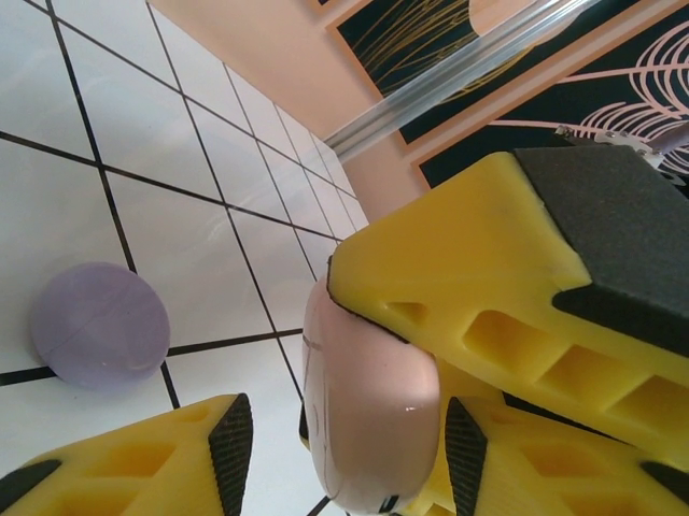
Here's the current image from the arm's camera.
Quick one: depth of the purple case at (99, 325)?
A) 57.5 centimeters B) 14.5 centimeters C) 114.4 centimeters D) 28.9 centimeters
B
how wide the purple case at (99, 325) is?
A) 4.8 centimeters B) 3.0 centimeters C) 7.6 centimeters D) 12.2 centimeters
A
